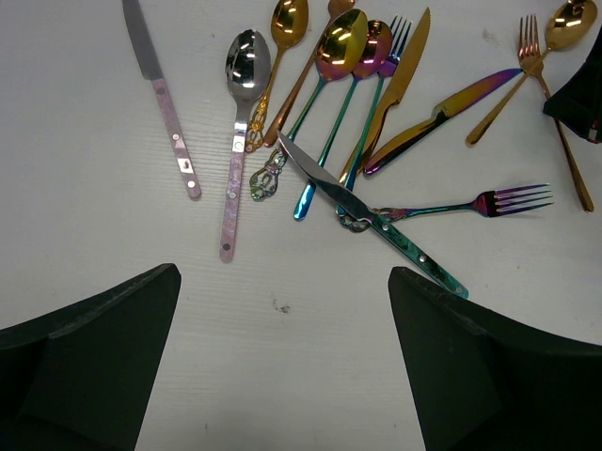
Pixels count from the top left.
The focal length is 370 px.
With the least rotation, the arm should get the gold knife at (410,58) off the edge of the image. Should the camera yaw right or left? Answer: Left.
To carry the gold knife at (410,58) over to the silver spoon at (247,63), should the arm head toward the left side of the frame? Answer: Yes.
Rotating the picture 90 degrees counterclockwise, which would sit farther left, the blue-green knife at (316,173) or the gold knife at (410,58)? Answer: The gold knife.
